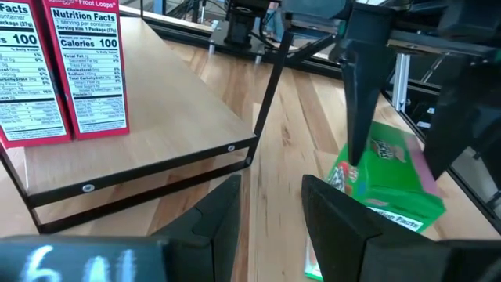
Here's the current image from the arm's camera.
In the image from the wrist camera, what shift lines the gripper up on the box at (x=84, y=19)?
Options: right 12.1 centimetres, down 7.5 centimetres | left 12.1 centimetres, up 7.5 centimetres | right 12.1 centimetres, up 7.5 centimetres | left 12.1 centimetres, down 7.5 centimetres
left 12.1 centimetres, up 7.5 centimetres
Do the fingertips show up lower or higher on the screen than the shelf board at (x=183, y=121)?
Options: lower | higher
lower
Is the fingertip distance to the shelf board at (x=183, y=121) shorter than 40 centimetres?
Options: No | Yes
Yes
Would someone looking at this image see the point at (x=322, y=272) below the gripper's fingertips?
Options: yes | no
yes
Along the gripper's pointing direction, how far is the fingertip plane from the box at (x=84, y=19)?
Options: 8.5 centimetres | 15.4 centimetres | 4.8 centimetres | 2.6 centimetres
8.5 centimetres
